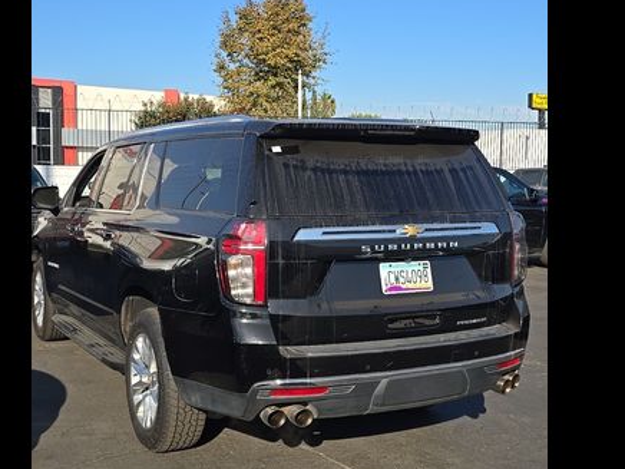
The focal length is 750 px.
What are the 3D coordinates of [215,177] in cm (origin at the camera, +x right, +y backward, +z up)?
(-52, -401, 31)

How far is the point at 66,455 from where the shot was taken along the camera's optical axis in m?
4.20

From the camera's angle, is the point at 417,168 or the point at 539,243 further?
the point at 539,243

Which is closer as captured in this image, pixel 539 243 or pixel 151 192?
pixel 151 192

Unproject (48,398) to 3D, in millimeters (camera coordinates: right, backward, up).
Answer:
(-1897, -5307, -1172)

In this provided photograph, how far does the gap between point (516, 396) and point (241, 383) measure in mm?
2803

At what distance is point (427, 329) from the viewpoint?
12.4 ft

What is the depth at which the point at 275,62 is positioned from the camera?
2500 centimetres

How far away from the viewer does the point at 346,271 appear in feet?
11.8

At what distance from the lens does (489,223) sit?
4.13 meters

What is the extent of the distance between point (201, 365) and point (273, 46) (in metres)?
22.7

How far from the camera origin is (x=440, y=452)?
4357 mm

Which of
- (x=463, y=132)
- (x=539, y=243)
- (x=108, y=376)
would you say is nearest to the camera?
(x=463, y=132)

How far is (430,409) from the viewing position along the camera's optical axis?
516 cm

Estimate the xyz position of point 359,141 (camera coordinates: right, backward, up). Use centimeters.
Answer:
(24, -387, 48)

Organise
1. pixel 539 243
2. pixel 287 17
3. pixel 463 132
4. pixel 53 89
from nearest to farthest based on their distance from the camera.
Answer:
1. pixel 463 132
2. pixel 539 243
3. pixel 53 89
4. pixel 287 17

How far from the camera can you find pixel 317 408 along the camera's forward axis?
349 cm

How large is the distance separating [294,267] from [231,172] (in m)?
0.68

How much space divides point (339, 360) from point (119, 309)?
1734 millimetres

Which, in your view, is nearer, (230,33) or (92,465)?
(92,465)

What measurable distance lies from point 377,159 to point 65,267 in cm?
306

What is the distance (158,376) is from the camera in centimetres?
403

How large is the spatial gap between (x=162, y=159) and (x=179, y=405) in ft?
5.32
